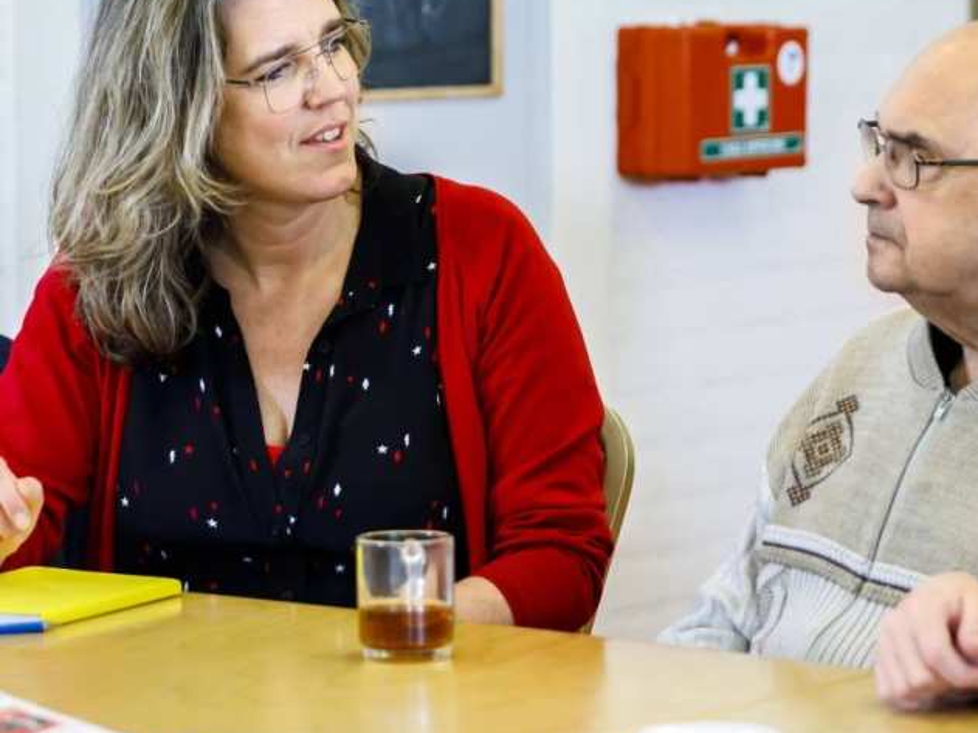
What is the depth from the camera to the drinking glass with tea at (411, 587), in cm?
224.0
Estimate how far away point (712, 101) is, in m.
4.852
